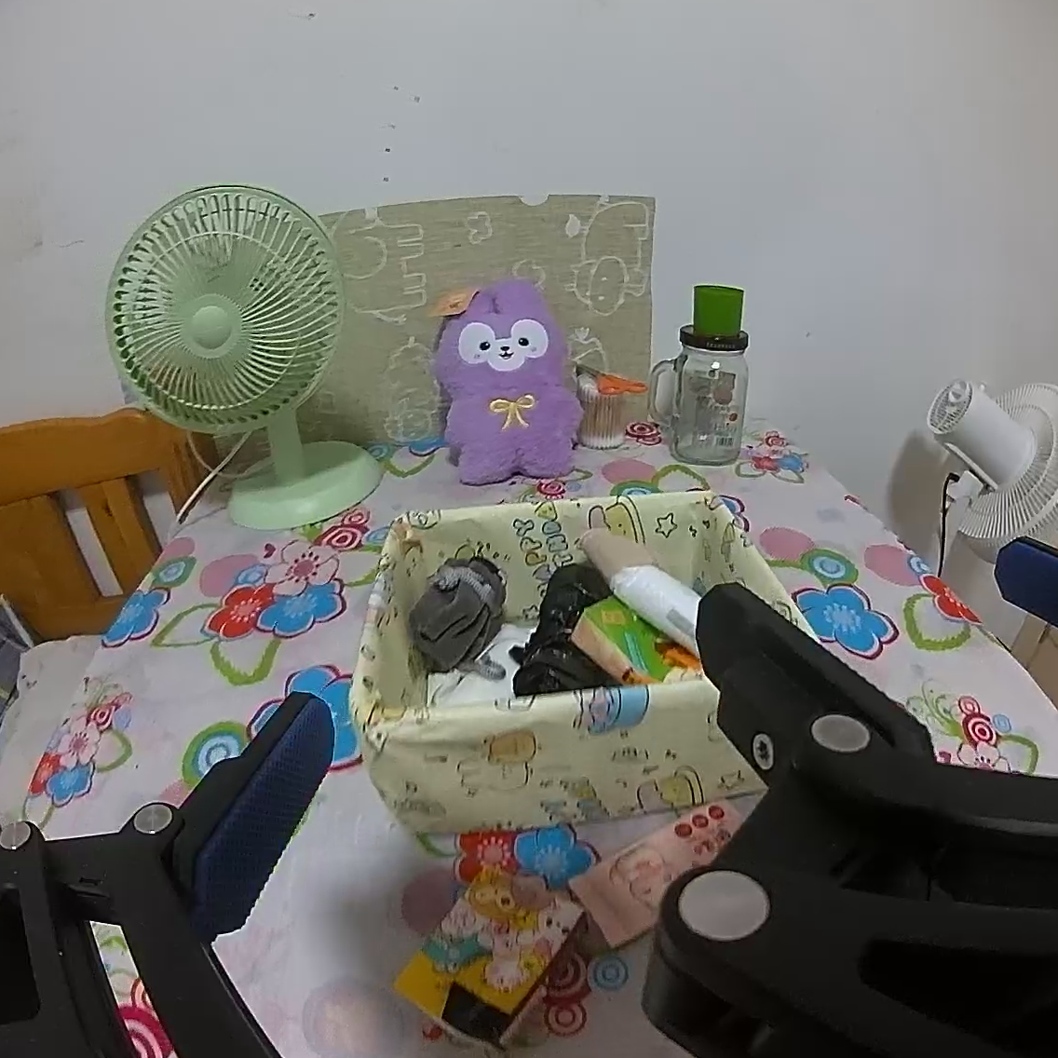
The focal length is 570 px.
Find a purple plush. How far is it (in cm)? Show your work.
Position in the image: (507, 387)
Opposite edges: (440, 392), (574, 371)
Apparent size = √((574 − 440)² + (392 − 371)²) = 136 px
Physical size ≈ 14.0 cm
Depth = focal length × physical size ÷ apparent size = 570 × 14.0 ÷ 136 = 58.7 cm
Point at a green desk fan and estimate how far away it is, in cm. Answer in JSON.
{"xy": [227, 332], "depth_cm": 36.4}
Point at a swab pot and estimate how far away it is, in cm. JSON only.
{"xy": [604, 415], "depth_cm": 61.9}
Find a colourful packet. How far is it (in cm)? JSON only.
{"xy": [497, 937], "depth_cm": 18.7}
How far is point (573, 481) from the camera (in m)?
0.571
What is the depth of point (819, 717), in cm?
6.3
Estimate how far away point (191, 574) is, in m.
0.439
